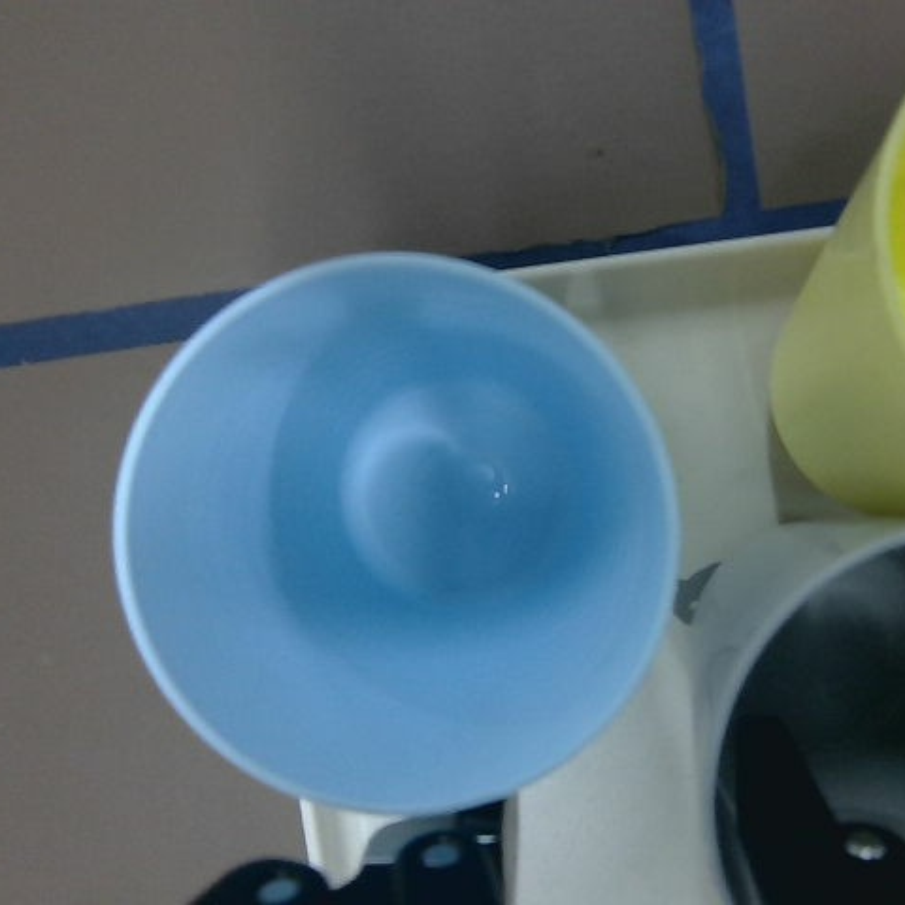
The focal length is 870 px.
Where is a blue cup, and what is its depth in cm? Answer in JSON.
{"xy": [394, 517], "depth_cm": 19.9}
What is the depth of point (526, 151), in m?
0.203
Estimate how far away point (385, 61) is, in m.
0.202
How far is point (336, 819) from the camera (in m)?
0.207
